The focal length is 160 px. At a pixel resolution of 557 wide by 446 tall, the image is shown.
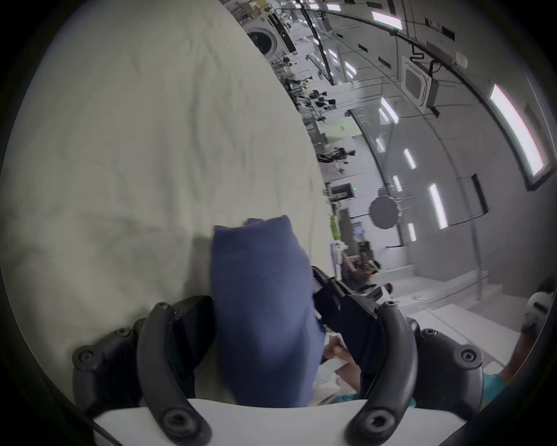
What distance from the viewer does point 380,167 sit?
342.95 inches

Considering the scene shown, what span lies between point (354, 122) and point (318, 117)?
1539 millimetres

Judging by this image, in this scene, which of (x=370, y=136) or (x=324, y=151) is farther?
(x=370, y=136)

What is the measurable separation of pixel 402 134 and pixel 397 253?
22.256 ft

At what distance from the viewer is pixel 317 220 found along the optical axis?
0.586 metres

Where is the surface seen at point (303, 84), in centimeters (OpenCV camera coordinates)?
(120.4, -688.4, 616.1)

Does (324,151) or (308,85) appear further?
(308,85)

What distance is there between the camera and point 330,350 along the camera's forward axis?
0.232 meters

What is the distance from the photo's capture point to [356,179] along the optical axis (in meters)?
9.689

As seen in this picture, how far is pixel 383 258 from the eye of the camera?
340.23 inches

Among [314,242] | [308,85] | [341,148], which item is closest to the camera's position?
[314,242]

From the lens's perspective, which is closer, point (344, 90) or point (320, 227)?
point (320, 227)

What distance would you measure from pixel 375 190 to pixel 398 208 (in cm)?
660.3

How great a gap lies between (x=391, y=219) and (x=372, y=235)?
6.759 m

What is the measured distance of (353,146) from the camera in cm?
471.0

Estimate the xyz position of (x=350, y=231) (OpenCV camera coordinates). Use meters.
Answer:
(1.684, 0.201, 3.665)

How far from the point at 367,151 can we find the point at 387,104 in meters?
5.654

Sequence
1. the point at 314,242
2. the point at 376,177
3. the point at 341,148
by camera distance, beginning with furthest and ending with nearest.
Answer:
the point at 376,177
the point at 341,148
the point at 314,242

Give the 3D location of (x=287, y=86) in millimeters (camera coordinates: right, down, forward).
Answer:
(432, -6763, 6320)

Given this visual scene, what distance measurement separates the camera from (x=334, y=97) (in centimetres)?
548.2

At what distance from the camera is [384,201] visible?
346.2cm

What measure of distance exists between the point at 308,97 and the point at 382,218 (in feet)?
16.153

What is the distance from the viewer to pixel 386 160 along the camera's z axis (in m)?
8.768
